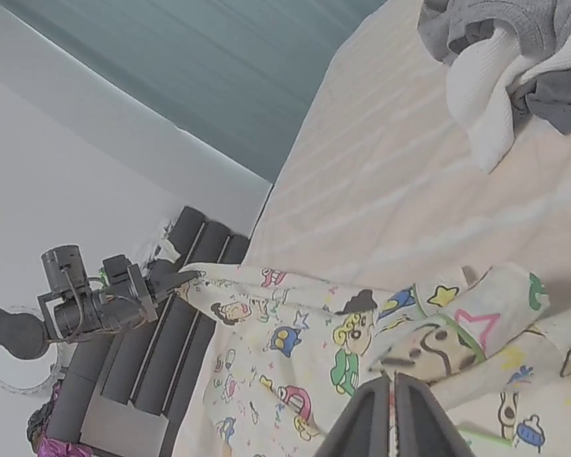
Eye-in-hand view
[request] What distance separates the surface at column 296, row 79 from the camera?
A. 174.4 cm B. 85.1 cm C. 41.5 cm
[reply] A
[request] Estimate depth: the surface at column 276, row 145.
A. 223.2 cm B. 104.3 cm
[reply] A
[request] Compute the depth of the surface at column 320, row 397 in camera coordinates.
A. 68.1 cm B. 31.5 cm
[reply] B
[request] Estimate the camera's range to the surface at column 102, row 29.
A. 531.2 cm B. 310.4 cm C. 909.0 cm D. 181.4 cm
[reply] D
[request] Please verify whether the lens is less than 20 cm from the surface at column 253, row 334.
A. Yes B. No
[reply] B
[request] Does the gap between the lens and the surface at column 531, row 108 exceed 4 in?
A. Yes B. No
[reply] A
